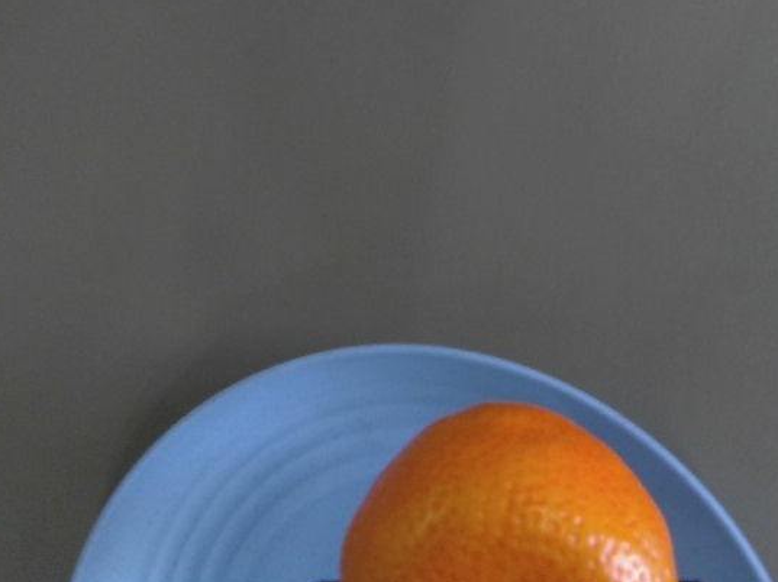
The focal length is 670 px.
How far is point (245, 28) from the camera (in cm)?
25.1
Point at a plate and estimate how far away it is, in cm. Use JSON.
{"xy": [245, 497], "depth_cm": 23.9}
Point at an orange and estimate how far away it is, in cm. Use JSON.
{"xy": [506, 497], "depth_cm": 13.3}
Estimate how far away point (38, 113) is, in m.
0.262
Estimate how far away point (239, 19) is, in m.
0.251
